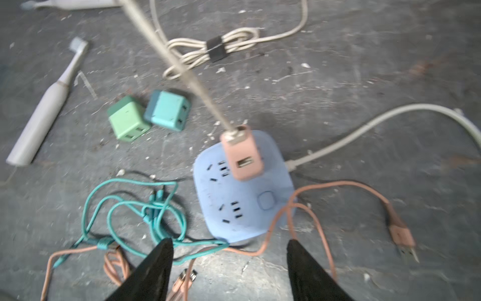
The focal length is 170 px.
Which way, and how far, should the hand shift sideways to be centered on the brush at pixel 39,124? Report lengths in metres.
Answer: Roughly 0.299 m to the left for the brush at pixel 39,124.
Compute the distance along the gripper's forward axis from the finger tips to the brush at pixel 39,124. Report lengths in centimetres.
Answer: Looks like 18.4 cm.
